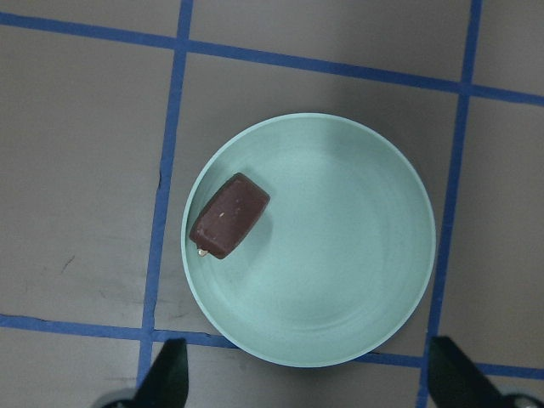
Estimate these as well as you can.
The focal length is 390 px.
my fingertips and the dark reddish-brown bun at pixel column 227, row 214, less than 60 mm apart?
no
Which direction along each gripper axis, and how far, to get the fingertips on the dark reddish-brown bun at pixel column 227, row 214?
46 mm to the left; 38 mm up; 128 mm forward
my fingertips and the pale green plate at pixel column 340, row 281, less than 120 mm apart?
no
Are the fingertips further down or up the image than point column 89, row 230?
down
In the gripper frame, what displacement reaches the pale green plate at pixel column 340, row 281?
43 mm to the right; 25 mm down; 170 mm forward
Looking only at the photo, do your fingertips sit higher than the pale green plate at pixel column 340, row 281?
no
